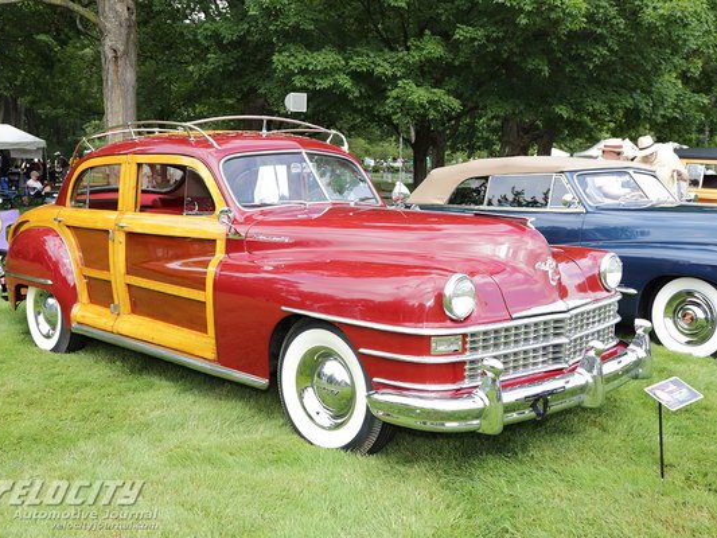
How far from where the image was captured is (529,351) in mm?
3941

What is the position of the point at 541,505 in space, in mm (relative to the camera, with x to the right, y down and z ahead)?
(877, 1132, 3481)

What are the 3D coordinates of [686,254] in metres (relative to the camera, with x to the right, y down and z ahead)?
(2.73, -0.12, 6.06)

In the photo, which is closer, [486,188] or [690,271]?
[690,271]

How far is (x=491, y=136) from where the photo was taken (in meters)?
34.3

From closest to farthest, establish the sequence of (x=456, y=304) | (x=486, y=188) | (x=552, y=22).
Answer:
(x=456, y=304)
(x=486, y=188)
(x=552, y=22)

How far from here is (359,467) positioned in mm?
3815

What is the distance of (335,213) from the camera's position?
16.0 feet

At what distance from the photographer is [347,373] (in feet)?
13.0

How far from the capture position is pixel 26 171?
2673cm

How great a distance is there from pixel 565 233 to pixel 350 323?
3.89 meters

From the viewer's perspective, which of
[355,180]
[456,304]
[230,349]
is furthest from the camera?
[355,180]

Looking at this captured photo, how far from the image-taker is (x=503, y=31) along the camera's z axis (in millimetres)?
15470

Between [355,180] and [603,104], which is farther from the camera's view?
[603,104]

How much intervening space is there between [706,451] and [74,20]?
20702mm

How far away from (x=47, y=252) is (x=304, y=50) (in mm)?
11134

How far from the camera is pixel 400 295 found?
143 inches

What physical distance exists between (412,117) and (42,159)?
25.7m

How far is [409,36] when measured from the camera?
1811 cm

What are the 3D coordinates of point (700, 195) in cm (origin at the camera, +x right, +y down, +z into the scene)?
(599, -128, 1278)

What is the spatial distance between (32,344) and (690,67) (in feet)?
55.7

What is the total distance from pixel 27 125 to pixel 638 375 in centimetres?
5485

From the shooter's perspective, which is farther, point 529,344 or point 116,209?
point 116,209
